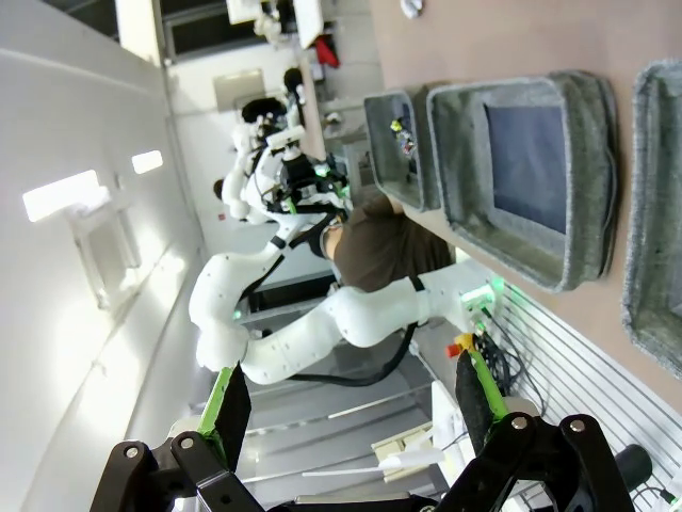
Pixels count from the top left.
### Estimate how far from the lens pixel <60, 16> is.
2.10 m

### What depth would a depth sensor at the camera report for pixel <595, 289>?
0.39 m

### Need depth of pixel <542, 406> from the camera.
0.77 m

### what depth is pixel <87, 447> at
1.70 m

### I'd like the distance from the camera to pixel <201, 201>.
5.60 m

